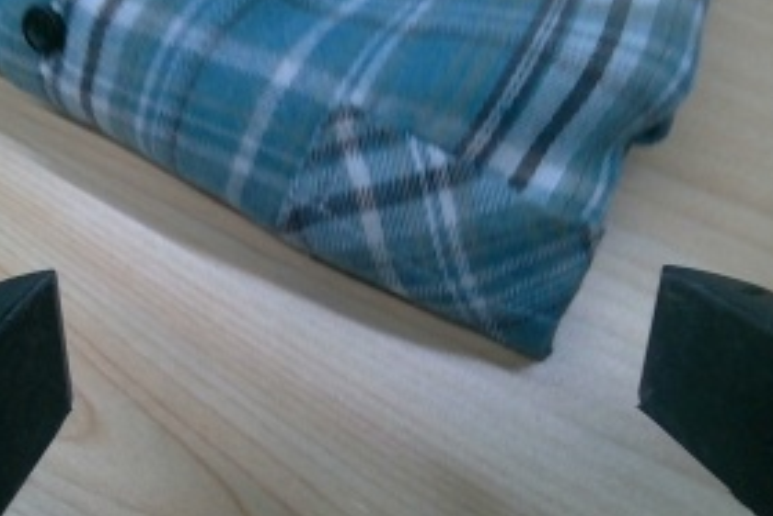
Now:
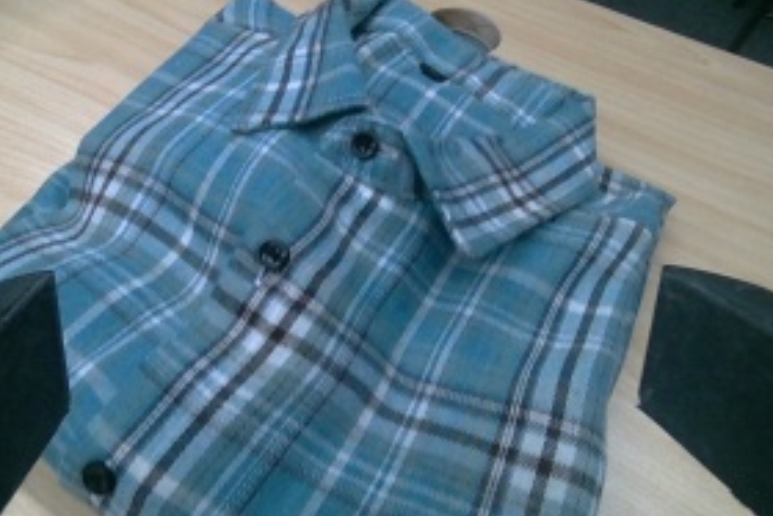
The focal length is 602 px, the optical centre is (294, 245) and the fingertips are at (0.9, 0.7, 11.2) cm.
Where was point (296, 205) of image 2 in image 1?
out of view
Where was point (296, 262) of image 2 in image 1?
out of view
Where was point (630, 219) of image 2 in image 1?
out of view
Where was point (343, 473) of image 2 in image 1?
[359, 6]
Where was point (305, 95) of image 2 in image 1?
out of view
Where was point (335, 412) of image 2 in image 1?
out of view
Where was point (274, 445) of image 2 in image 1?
out of view
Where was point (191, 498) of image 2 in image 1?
[161, 21]
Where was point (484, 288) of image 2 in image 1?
out of view
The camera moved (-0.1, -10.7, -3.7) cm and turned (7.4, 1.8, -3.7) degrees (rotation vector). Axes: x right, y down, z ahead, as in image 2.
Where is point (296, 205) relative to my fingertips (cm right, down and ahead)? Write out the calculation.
In image 1: out of view, so can't triangulate
Depth by eye ≈ 21.7 cm
Right of the camera = (x - centre x) × depth / focal length = (296 - 294) × 21.7 / 602 = 0.1 cm
Down from the camera = (y - centre y) × depth / focal length = (205 - 245) × 21.7 / 602 = -1.4 cm
From the fingertips = (right, down, depth) - fingertips = (0.1, -1.4, 21.7) - (0.9, 0.7, 11.2) = (-0.8, -2.1, 10.5) cm
Would the fingertips close on that exact spot? no
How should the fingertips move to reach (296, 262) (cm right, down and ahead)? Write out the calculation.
In image 1: out of view, so can't triangulate
Depth by eye ≈ 20.8 cm
Right of the camera = (x - centre x) × depth / focal length = (296 - 294) × 20.8 / 602 = 0.1 cm
Down from the camera = (y - centre y) × depth / focal length = (262 - 245) × 20.8 / 602 = 0.6 cm
From the fingertips = (right, down, depth) - fingertips = (0.1, 0.6, 20.8) - (0.9, 0.7, 11.2) = (-0.8, -0.1, 9.6) cm
Would the fingertips close on that exact spot? no
